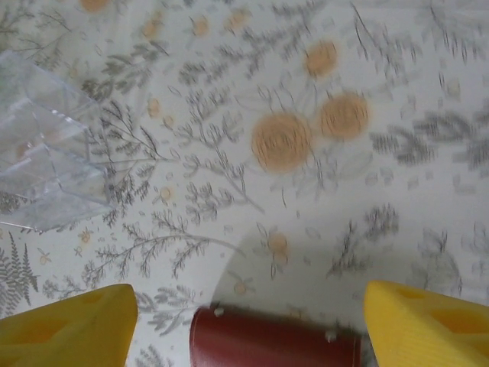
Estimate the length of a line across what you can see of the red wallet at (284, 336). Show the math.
True span ≈ 10.4 cm
Opposite edges: (190, 336), (358, 336)
Span in pixels = 358 - 190 = 168 px
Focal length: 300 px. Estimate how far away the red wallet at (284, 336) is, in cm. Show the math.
Distance = focal length * true span / span in pixels = 300 * 10.4 / 168 = 18.6 cm
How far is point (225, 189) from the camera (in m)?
0.208
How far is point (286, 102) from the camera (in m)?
0.191
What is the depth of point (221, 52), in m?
0.209
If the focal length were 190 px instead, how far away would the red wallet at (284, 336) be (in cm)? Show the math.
Distance = focal length * true span / span in pixels = 190 * 10.4 / 168 = 11.8 cm
